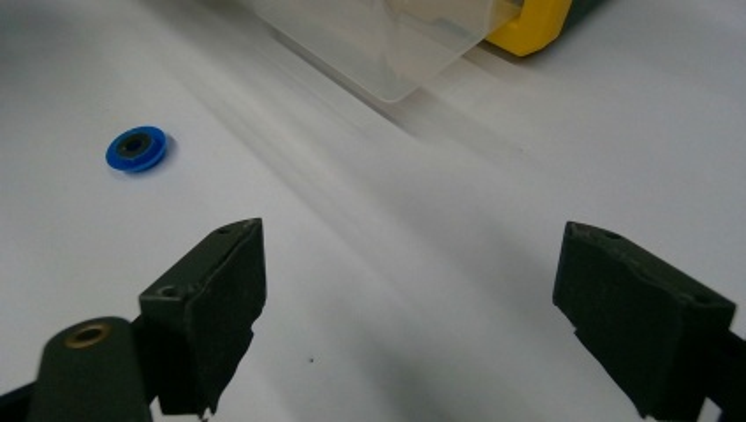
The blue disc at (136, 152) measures 2.9cm across.
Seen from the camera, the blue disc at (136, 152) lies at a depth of 18.9cm.
